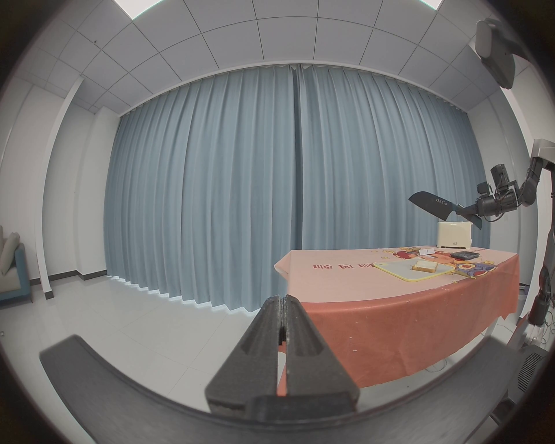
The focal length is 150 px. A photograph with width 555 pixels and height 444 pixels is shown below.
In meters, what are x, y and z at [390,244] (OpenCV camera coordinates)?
(1.122, 0.225, 1.249)

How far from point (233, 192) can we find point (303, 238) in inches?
30.77

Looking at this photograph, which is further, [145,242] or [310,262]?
[145,242]

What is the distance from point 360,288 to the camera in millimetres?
307

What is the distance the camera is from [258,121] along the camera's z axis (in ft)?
4.477

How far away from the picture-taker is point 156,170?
4.764 ft

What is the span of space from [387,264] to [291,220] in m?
0.899

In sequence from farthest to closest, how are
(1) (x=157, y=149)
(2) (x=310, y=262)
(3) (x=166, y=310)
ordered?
(1) (x=157, y=149) → (3) (x=166, y=310) → (2) (x=310, y=262)

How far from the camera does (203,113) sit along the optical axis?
1.434 metres

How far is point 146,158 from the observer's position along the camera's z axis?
4.866ft

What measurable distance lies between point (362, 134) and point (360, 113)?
0.938ft

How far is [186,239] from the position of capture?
1.440 m

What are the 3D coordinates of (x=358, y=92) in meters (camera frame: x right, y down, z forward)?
(0.947, -1.502, 1.274)

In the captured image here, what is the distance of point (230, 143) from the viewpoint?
1.380 m

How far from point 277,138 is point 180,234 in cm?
140.3

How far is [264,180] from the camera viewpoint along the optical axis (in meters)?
1.354

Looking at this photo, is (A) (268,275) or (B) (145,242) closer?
(A) (268,275)

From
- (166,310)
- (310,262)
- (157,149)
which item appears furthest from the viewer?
(157,149)

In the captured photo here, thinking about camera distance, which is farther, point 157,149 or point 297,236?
point 157,149

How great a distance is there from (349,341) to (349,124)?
5.678ft

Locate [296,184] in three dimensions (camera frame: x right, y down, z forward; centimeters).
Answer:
(17.6, -33.7, 133.7)

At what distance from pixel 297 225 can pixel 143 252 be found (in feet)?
6.255

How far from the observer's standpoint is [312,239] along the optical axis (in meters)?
1.305
